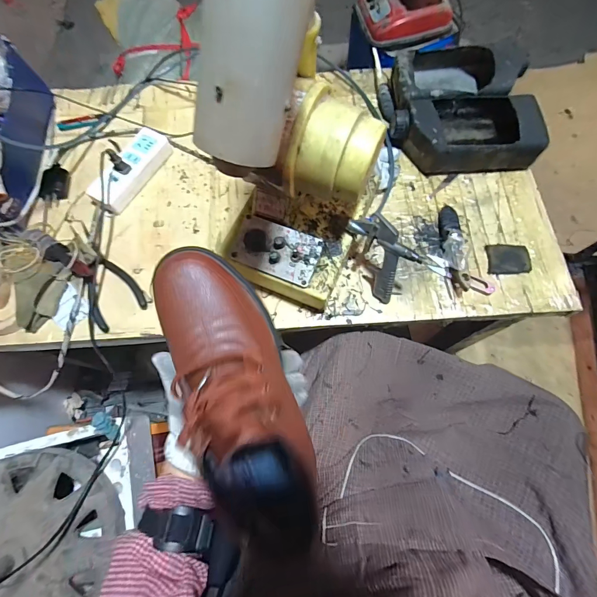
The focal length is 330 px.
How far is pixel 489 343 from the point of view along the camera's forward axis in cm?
93.6

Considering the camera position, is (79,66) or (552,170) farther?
(79,66)

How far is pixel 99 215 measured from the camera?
54.5cm

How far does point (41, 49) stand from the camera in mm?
1605

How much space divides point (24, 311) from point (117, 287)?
0.123 metres

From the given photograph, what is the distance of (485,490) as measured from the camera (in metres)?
0.444

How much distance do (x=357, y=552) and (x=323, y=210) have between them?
407mm

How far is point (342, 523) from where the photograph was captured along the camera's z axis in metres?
0.364

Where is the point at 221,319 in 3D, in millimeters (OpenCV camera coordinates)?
(-70, 19, 305)

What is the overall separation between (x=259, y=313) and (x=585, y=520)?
0.484 metres

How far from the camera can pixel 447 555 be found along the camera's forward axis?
1.010 feet

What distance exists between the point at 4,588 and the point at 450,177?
36.48 inches

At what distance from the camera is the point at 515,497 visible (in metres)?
0.431

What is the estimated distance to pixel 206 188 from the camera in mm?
564

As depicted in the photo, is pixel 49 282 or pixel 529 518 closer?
pixel 529 518

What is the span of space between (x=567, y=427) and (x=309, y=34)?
594 millimetres

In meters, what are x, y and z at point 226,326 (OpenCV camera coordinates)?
(-0.066, 0.026, 0.302)

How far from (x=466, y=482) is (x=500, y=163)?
1.607 ft

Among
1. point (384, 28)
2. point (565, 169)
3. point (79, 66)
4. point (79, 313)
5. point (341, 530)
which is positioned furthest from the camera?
point (79, 66)

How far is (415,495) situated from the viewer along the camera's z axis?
0.397 metres

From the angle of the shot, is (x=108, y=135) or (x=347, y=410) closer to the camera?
(x=347, y=410)

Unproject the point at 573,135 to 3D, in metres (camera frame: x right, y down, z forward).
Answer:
(1.042, -0.619, 1.262)

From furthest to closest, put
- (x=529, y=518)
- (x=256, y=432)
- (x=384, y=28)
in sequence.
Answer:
(x=384, y=28) > (x=529, y=518) > (x=256, y=432)
